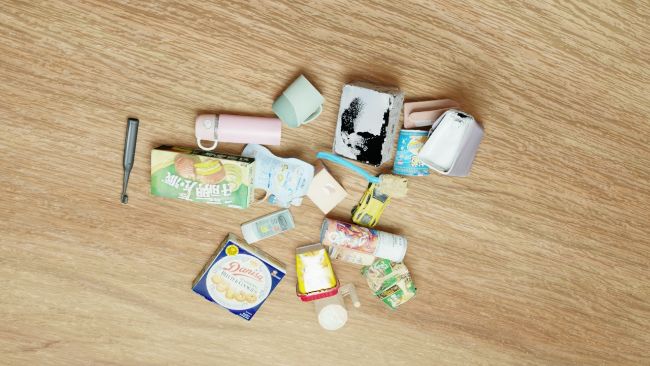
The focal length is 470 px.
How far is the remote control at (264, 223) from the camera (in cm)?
121.2
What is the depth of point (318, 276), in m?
1.166
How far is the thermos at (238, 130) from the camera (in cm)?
110.2
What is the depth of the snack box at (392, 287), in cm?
126.5
